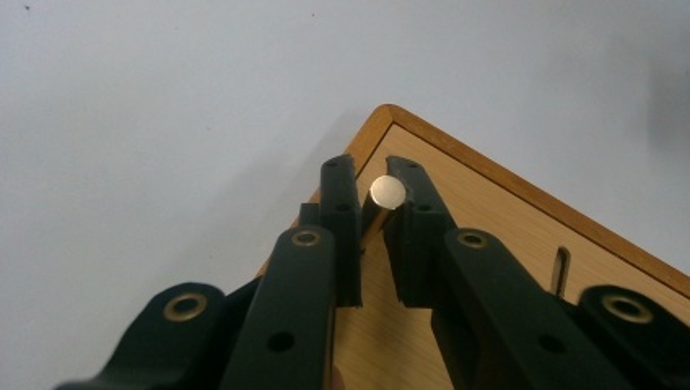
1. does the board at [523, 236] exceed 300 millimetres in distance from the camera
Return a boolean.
False
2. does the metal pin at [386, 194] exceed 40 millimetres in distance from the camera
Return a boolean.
True
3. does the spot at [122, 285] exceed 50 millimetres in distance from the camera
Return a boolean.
True
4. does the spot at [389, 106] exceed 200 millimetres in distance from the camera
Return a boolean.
False
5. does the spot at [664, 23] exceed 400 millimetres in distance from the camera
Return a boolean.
False
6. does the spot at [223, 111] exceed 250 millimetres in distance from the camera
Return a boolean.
False
